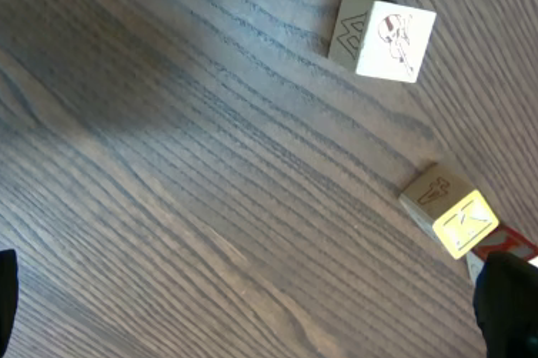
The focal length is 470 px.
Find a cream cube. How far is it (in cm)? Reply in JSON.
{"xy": [380, 39], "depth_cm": 19.0}
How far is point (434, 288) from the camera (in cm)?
28.5
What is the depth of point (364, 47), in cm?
19.0
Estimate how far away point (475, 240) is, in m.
0.24
